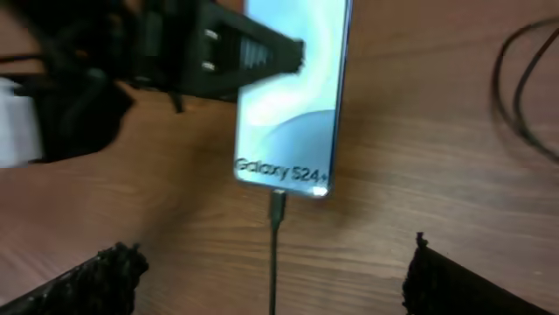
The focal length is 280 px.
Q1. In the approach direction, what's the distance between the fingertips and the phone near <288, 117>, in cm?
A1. 12

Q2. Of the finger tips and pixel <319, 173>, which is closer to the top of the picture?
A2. Pixel <319, 173>

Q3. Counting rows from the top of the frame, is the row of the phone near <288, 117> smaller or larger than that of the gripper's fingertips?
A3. Smaller

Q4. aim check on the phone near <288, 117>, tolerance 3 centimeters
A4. Yes

